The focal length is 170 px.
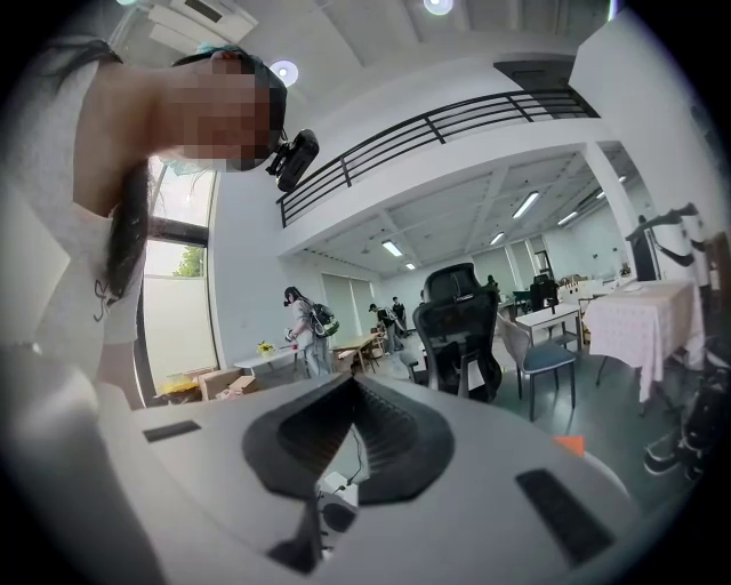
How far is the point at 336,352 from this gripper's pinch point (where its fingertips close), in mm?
2949

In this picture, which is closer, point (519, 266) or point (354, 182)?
point (354, 182)

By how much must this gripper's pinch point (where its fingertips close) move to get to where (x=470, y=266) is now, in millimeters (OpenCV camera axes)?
(525, -170, 646)

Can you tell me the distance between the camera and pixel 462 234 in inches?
148.38

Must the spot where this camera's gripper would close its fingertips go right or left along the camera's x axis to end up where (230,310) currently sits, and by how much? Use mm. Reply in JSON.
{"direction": "left", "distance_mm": 1666}

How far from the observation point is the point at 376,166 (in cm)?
208.8

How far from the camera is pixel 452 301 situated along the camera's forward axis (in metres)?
0.735

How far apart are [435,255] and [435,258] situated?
0.321 feet

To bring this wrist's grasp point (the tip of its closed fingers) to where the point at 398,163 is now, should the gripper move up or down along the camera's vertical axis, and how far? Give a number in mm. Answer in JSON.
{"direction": "up", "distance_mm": 1591}

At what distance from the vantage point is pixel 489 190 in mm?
2125

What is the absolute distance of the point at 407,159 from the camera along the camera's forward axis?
1.742 meters

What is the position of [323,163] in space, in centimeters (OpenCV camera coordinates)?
(-65.1, -213.1, 247.9)

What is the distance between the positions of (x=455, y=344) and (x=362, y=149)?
2.813m

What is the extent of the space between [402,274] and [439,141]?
3142 mm

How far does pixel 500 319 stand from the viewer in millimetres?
819

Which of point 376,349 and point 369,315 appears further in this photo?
point 369,315

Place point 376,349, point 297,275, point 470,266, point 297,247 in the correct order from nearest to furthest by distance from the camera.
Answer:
1. point 470,266
2. point 297,247
3. point 297,275
4. point 376,349

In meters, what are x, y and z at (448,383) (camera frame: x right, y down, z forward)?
(0.445, 0.481, 0.783)

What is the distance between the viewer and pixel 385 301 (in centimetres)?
460.2

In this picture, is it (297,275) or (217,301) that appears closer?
(217,301)

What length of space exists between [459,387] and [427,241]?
12.137 feet

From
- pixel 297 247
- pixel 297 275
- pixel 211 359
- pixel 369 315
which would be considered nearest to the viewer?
pixel 211 359

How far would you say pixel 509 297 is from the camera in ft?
10.909

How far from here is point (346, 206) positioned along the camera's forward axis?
2.143 metres

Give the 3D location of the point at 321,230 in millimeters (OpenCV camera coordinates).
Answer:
(-583, -862, 2336)

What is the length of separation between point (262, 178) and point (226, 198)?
987mm

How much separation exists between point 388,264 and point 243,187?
3.652 m
